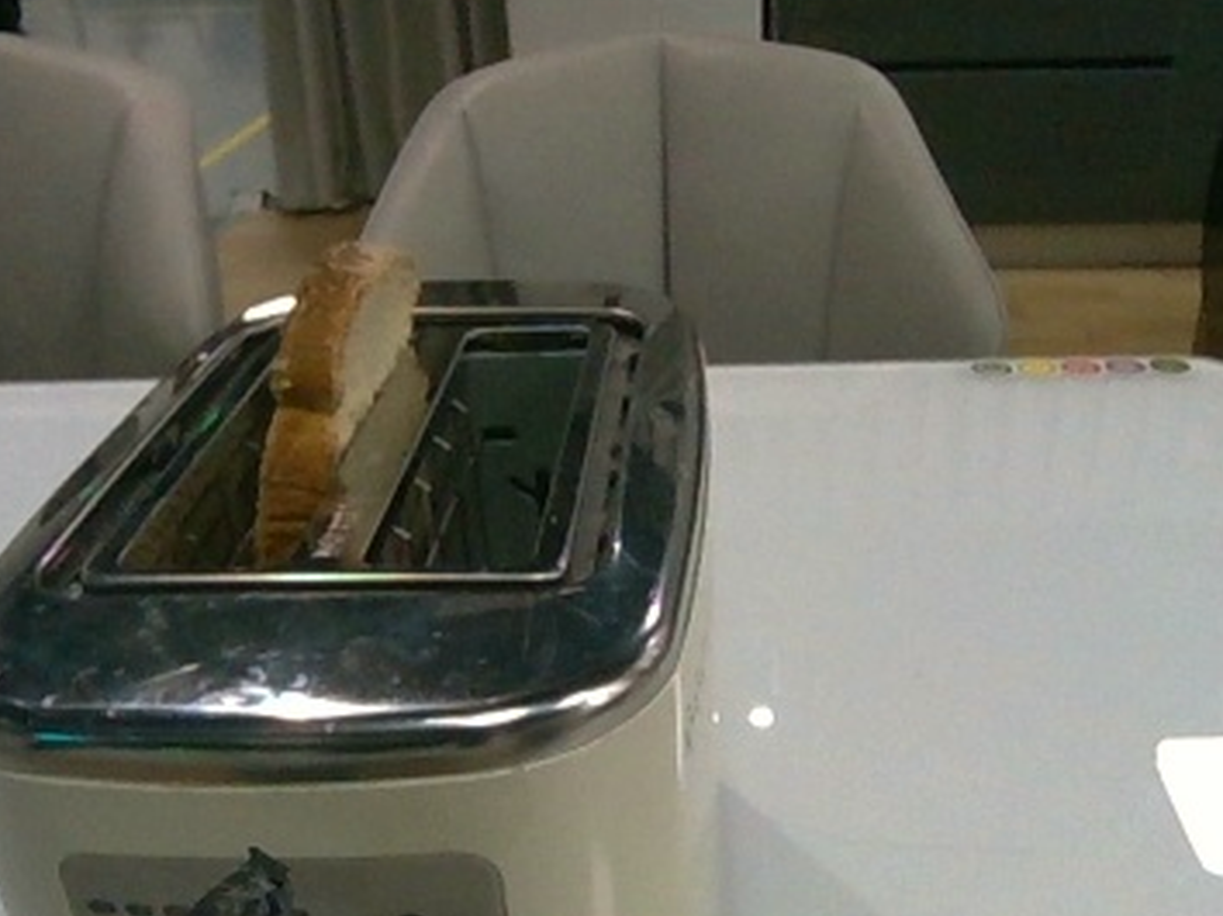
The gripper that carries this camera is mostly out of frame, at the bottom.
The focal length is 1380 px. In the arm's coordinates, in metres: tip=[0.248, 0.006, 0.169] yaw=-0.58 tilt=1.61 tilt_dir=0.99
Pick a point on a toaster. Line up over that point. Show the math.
Toaster: pixel (443, 710)
Spot straight below the gripper: below the image
Error right in the image ≈ -0.053 m
Error up in the image ≈ 0.126 m
Image right, in the arm's axes = (cos(yaw), sin(yaw)) = (cos(-0.58), sin(-0.58)) = (0.836, -0.548)
Image up, in the arm's axes = (-sin(yaw), cos(yaw)) = (0.548, 0.836)
Move = error right × image right + error up × image up = -0.053 × (0.836, -0.548) + 0.126 × (0.548, 0.836) = (0.025, 0.134) m
Target = tip + move = (0.248, 0.006) + (0.025, 0.134) = (0.273, 0.140) m
Length of the move = √(0.025² + 0.134²) = 0.136 m
Already lined up (within 0.02 m)? 0.136 ≥ 0.02, so no
